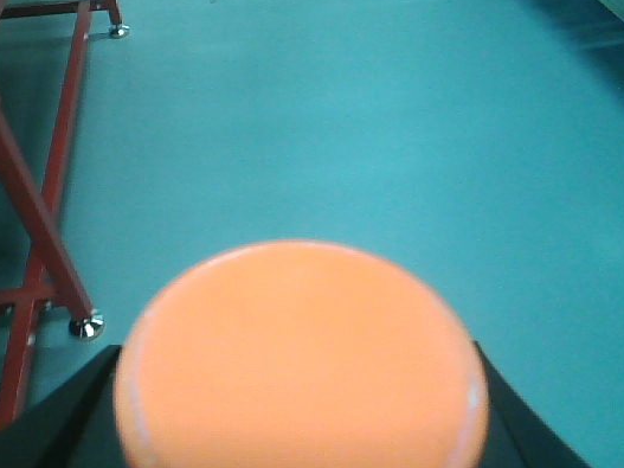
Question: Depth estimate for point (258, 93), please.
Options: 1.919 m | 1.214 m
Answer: 1.919 m

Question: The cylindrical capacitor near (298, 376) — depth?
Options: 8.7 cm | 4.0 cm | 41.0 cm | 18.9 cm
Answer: 8.7 cm

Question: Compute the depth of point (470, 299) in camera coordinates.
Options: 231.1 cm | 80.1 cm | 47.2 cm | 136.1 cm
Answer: 136.1 cm

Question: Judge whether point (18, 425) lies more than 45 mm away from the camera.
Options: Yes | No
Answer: Yes

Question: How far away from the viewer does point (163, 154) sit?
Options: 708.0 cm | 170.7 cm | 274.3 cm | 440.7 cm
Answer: 170.7 cm

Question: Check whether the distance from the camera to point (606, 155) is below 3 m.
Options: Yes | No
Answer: Yes

